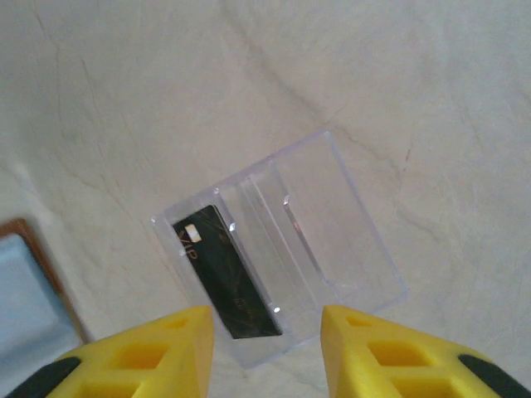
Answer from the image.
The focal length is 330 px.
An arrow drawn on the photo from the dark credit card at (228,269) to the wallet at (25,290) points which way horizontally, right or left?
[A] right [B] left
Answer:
B
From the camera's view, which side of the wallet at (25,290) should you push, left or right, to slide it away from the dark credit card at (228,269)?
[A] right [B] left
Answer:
A
